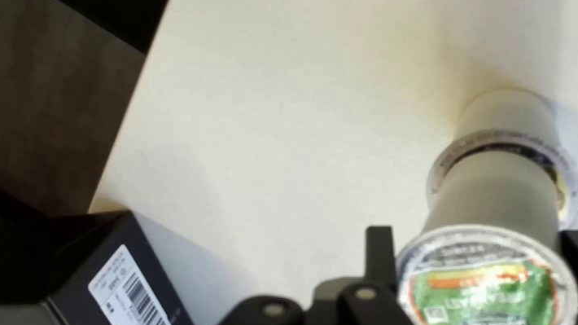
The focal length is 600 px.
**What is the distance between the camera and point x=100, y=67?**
Point x=100, y=67 sits about 55.6 inches away.

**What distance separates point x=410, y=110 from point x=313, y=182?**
Best guess: 2.3 inches.

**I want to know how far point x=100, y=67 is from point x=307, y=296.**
47.9 inches or so.

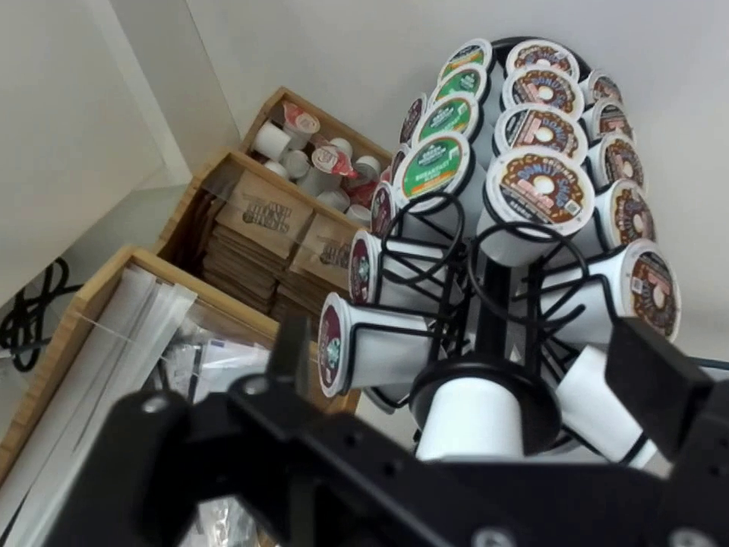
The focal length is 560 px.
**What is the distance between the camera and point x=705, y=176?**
Point x=705, y=176 sits about 19.2 inches away.

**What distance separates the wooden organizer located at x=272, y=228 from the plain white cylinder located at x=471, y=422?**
Best guess: 10.1 inches.

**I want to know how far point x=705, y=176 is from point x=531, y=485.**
19.4 inches or so.

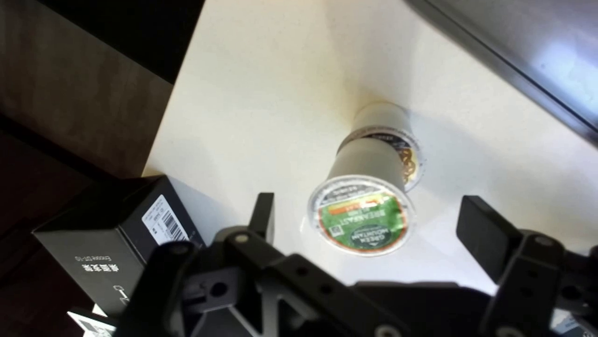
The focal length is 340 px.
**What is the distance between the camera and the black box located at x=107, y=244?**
The black box located at x=107, y=244 sits about 10.0 inches away.

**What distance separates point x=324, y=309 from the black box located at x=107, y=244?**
Best guess: 9.1 inches.

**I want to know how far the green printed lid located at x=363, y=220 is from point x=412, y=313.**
2.8 inches or so.

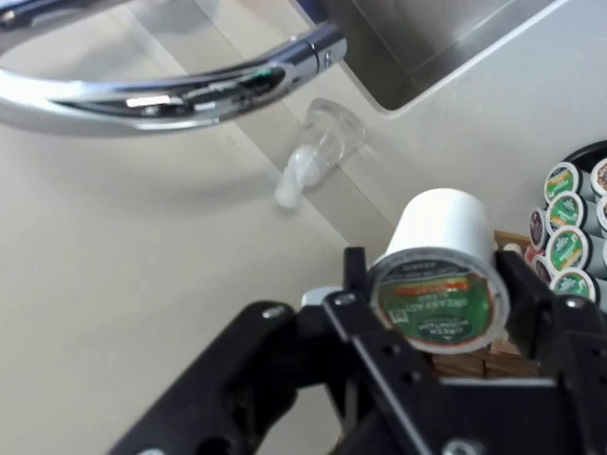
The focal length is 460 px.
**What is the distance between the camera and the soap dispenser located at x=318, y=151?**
The soap dispenser located at x=318, y=151 sits about 20.9 inches away.

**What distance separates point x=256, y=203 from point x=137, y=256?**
Best guess: 6.1 inches.

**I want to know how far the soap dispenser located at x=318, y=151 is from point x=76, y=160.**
9.5 inches or so.

